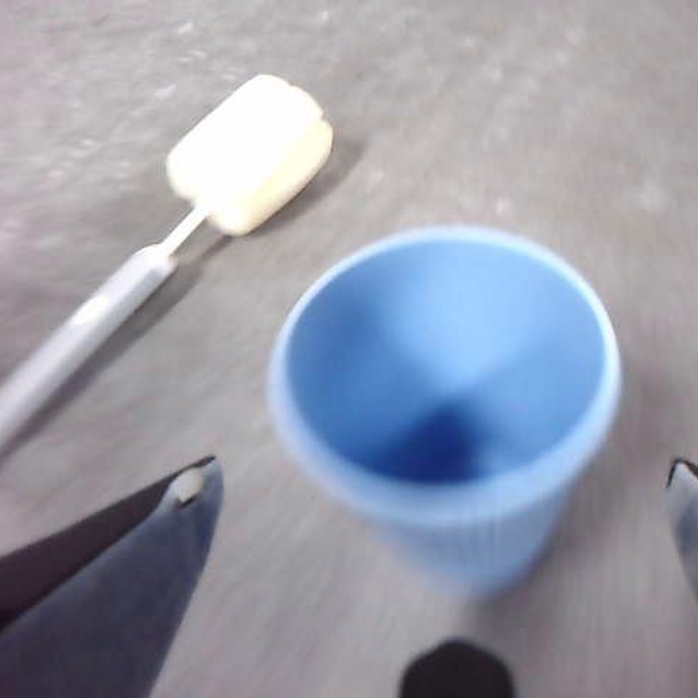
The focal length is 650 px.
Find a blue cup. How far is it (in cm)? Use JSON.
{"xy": [442, 388], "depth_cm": 21.7}
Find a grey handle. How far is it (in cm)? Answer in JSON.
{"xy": [138, 277], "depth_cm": 30.0}
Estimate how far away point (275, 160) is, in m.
0.319
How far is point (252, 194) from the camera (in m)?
0.317
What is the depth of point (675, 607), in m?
0.215
